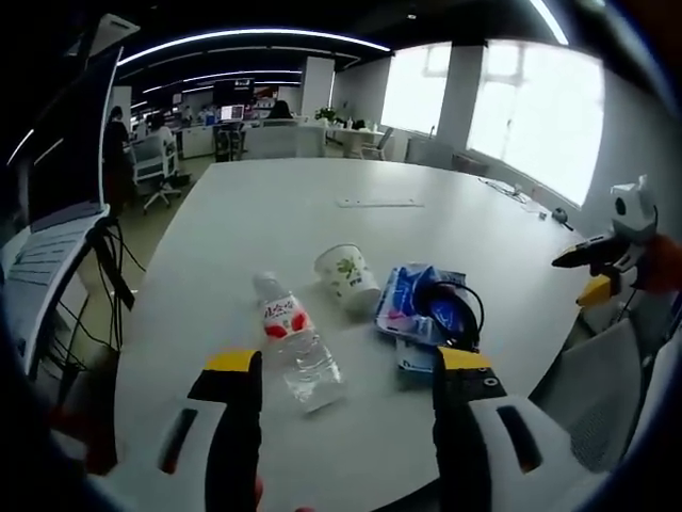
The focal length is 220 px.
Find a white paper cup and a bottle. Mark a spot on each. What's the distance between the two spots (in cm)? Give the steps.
White paper cup: pixel (342, 267), depth ≈ 28.5 cm
Bottle: pixel (296, 352), depth ≈ 19.2 cm
Offset across the image ≈ 8.6 cm
Depth offset = 28.5 − 19.2 = 9.3 cm
Straight-line distance = √(offset across the image² + depth offset²) = √(8.6² + 9.3²) = 12.7 cm
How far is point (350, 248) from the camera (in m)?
0.309
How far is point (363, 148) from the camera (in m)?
2.988
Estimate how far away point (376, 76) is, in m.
3.871
